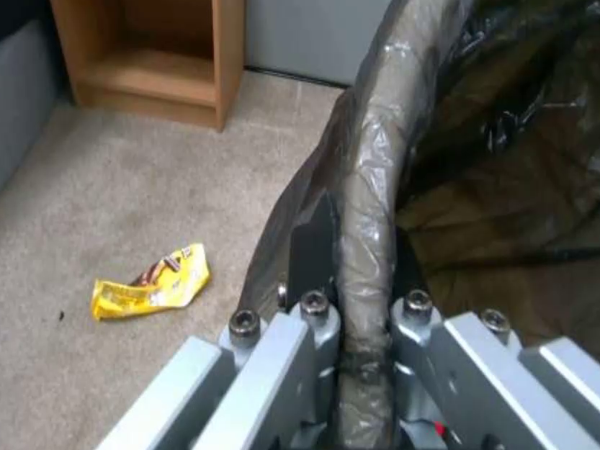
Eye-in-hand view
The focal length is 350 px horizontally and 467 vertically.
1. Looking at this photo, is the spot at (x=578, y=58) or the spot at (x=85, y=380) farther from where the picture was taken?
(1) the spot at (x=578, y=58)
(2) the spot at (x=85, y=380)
(2)
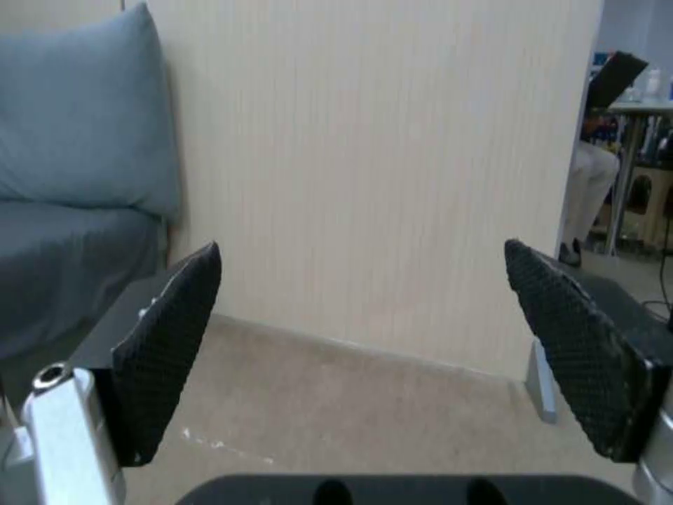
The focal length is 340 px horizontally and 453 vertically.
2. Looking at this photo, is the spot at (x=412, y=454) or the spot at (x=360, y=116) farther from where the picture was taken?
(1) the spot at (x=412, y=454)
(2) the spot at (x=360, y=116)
(2)
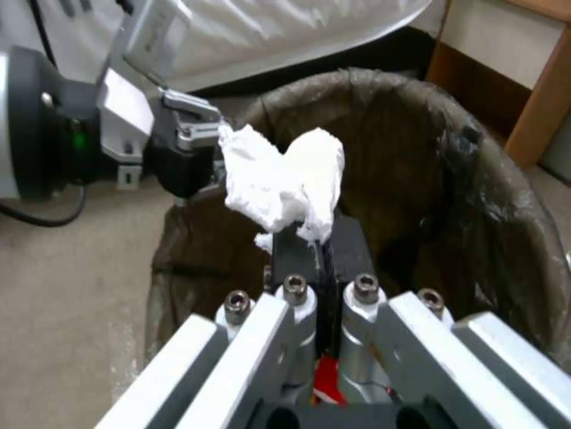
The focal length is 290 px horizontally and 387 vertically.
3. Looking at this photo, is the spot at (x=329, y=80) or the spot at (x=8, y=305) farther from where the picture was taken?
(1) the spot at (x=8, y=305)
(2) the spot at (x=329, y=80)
(1)
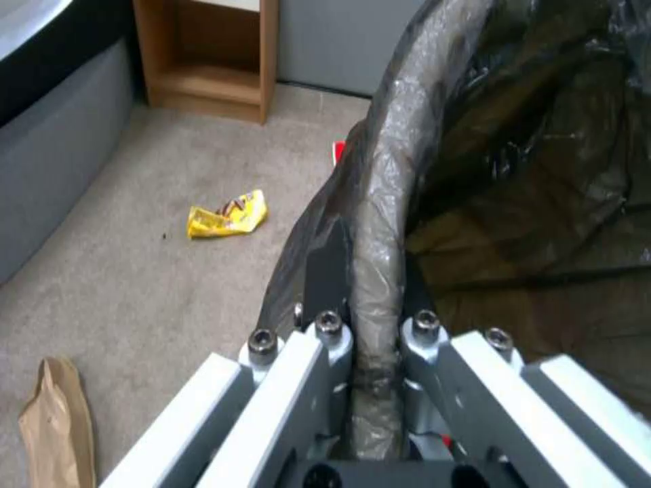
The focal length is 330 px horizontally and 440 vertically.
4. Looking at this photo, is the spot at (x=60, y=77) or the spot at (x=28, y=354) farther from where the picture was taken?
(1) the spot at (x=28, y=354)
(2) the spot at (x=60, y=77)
(2)
